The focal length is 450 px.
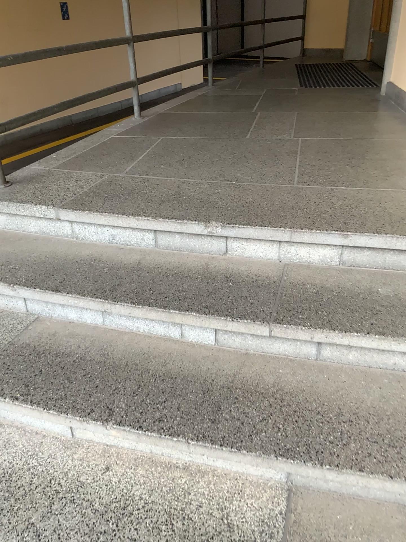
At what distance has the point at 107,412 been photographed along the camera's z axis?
1.19m

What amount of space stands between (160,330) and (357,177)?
104 cm

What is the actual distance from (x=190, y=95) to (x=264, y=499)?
3.34m

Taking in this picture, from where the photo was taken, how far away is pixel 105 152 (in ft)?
7.60

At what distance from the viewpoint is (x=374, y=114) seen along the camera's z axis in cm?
290

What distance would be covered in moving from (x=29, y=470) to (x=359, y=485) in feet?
2.78

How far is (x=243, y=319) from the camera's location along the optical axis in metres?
1.30

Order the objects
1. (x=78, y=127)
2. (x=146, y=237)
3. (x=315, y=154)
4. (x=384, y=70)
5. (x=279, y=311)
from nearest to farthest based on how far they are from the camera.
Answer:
(x=279, y=311)
(x=146, y=237)
(x=315, y=154)
(x=78, y=127)
(x=384, y=70)

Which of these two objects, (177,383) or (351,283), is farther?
(351,283)

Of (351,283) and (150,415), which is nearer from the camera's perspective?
(150,415)

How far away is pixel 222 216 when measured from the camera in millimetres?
1576

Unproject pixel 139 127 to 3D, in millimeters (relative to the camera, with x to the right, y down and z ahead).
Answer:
(-389, -859, 2801)

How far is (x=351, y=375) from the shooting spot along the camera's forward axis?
1.28 meters

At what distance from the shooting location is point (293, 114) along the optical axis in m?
2.98

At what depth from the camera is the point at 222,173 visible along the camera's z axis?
1961 mm

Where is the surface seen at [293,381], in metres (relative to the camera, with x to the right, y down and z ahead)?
(0.26, 0.33, 1.26)

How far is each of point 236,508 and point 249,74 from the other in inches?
184

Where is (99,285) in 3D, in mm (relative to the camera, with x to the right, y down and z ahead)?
(-338, 68, 1479)

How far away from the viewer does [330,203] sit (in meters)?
1.62

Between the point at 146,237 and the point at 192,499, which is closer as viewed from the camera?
the point at 192,499

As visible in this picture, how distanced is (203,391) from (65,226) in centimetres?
89

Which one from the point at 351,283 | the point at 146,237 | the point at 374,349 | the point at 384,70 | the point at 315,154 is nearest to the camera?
the point at 374,349

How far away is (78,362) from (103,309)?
0.18m
